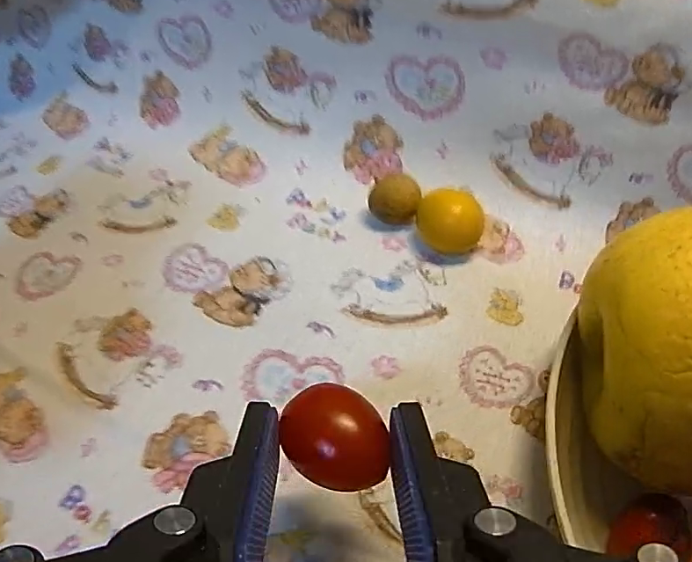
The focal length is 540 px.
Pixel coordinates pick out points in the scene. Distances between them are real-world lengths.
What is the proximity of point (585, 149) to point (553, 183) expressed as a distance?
0.077 ft

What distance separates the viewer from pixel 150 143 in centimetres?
28.8

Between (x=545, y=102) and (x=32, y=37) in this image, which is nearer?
(x=545, y=102)

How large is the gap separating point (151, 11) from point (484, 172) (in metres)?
0.194

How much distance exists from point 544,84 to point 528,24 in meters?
0.027

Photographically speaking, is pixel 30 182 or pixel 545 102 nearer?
pixel 545 102

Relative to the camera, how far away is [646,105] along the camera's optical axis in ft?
0.611

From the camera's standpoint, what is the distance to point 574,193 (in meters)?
0.229

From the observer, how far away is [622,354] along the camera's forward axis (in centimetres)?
12.6

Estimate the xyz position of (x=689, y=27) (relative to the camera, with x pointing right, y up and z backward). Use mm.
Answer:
(128, 94, -155)

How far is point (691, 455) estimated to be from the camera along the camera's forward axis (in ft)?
0.367

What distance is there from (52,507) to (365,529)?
10.7 centimetres

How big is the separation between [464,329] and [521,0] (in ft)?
0.429

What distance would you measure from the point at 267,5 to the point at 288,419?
0.192 metres

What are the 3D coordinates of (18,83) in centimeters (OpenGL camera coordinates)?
(-23.5, 14.3, -31.7)

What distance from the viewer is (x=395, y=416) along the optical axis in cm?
11.6

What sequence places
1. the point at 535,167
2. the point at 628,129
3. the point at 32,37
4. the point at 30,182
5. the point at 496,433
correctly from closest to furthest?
the point at 496,433, the point at 628,129, the point at 535,167, the point at 30,182, the point at 32,37

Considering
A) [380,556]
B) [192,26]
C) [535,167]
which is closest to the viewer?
[380,556]

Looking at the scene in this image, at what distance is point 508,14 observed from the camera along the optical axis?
0.186 meters

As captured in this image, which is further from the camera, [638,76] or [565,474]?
[638,76]

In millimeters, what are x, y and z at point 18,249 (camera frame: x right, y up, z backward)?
(-165, 16, -237)

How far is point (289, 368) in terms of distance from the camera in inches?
7.70

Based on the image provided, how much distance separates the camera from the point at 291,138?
0.883 ft
